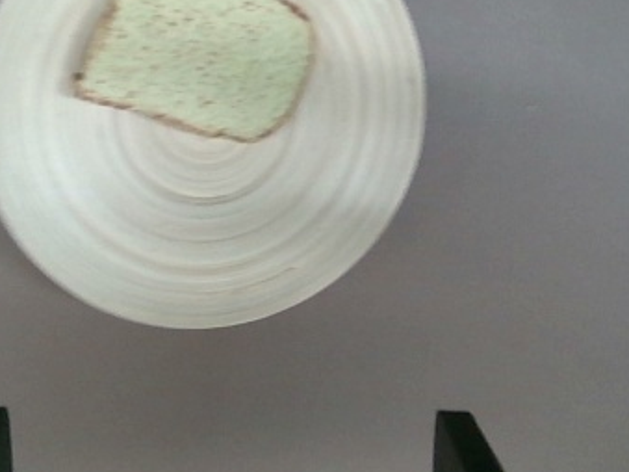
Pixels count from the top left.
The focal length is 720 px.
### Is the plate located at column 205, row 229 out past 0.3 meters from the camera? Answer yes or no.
Yes.

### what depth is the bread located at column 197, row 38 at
About 0.454 meters.

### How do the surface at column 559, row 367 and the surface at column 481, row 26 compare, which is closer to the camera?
The surface at column 481, row 26.

